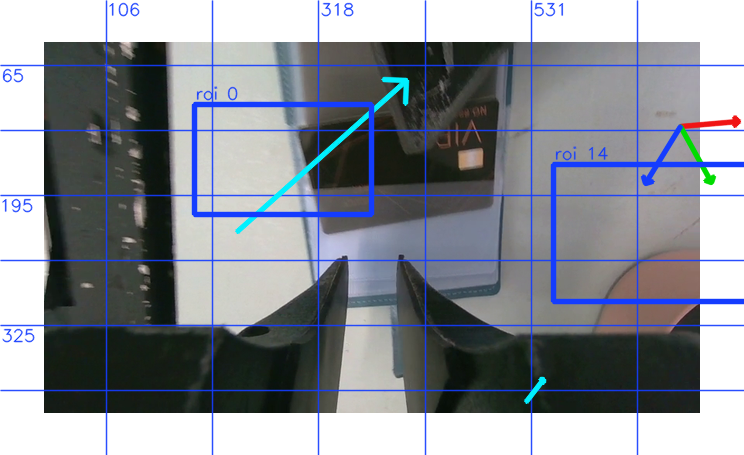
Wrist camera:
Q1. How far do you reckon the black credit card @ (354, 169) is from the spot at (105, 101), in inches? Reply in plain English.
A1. ~4.7 inches

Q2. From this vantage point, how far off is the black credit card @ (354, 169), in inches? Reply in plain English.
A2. 6.1 inches, roughly.

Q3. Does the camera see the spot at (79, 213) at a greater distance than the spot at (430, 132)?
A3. Yes.

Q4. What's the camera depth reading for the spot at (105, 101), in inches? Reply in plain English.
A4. The camera is 6.0 inches from the spot at (105, 101).

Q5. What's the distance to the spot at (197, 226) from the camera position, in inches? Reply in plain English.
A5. Looks like 6.9 inches.

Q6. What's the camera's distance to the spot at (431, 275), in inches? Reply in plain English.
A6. I'd say 7.0 inches.

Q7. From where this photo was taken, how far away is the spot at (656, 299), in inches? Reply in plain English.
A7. 6.3 inches.

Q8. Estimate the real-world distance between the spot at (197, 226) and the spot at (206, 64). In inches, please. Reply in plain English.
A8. Just about 3.1 inches.

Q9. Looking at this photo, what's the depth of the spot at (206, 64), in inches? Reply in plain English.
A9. 5.9 inches.

